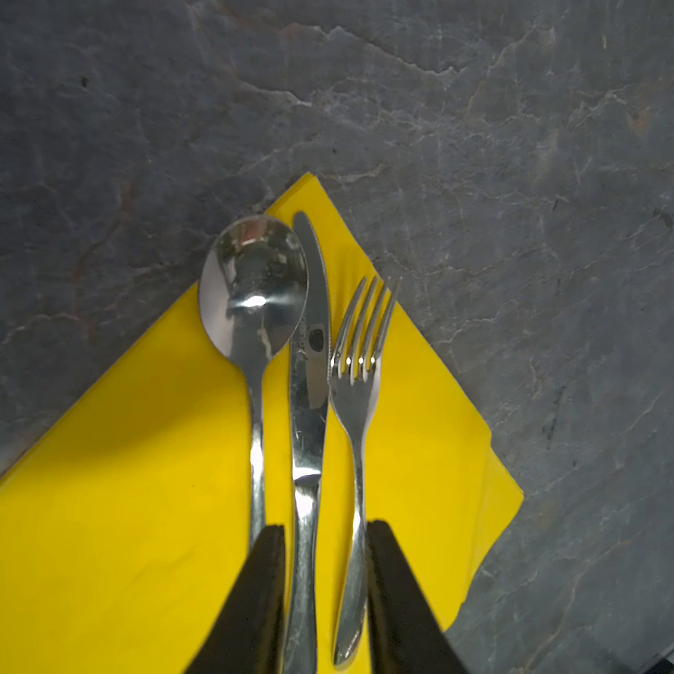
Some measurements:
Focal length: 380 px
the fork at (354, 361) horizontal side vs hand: right
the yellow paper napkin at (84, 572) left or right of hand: left
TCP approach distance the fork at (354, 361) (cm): 6.4
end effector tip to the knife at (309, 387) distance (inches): 2.2
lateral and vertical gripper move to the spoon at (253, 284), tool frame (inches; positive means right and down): -0.7, -1.8
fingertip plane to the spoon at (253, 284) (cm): 5.1
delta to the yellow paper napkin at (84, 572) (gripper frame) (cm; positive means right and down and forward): -7.1, 2.7, 1.3
